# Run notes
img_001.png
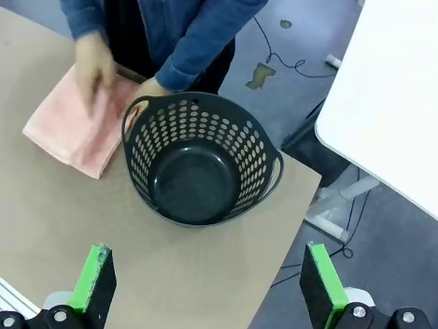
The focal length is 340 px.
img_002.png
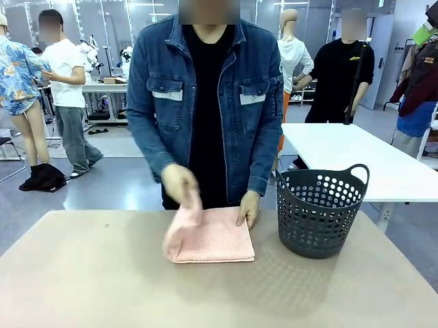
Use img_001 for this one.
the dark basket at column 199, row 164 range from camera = 75.8 cm
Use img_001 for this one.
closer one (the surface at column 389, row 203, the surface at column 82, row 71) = The surface at column 82, row 71
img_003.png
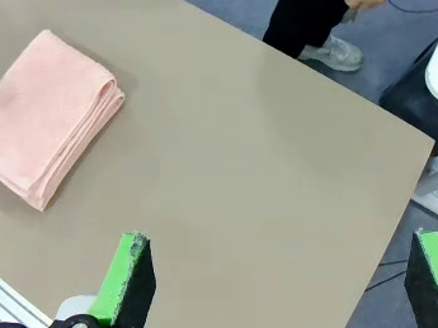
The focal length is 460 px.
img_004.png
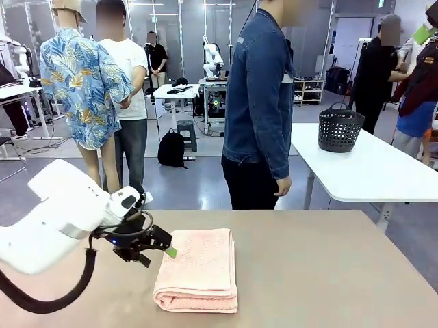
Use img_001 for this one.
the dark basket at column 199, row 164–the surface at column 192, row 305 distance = 31.0 cm
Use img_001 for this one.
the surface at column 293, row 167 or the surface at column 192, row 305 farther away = The surface at column 293, row 167
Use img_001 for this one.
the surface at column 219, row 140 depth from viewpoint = 72.9 cm
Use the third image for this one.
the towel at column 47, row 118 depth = 71.1 cm
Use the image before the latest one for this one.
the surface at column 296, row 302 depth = 69.0 cm
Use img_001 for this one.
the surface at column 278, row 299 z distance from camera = 154.0 cm
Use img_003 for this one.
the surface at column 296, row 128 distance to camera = 75.5 cm
